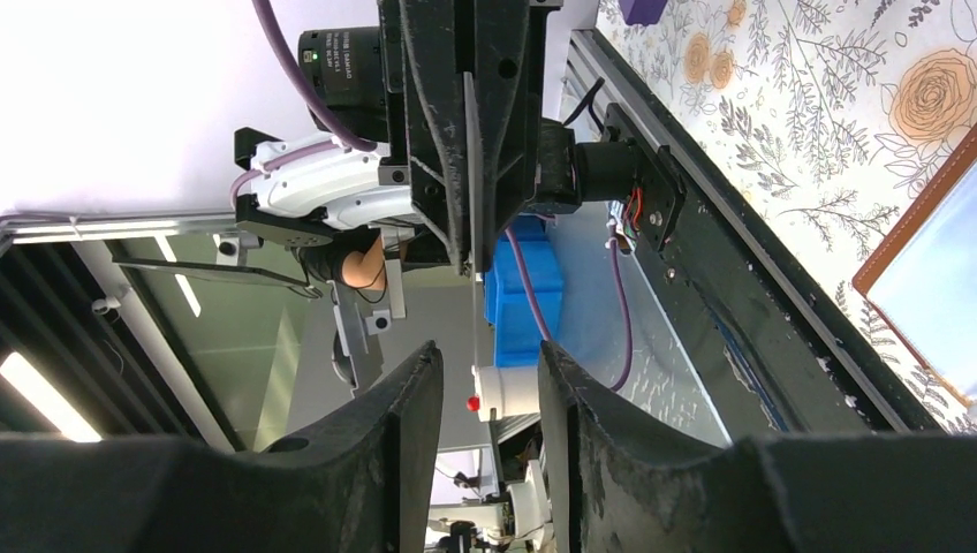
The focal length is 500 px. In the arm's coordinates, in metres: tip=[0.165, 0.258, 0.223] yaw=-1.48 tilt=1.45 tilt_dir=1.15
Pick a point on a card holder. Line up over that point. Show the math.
Card holder: at (914, 279)
Going straight down, the gripper lands: right of the picture
Error right in the picture ≈ -0.065 m
Error up in the picture ≈ -0.016 m
Picture right, in the arm's axes = (cos(yaw), sin(yaw)) = (cos(-1.48), sin(-1.48)) = (0.091, -0.996)
Picture up, in the arm's axes = (-sin(yaw), cos(yaw)) = (0.996, 0.091)
Move = error right * picture right + error up * picture up = -0.065 * (0.091, -0.996) + (-0.016) * (0.996, 0.091) = (-0.022, 0.063) m
Goal = tip + move = (0.165, 0.258) + (-0.022, 0.063) = (0.143, 0.321) m
Length of the move = sqrt((-0.022)^2 + 0.063^2) = 0.067 m
Already lined up (within 0.02 m)? 0.067 >= 0.02, so no
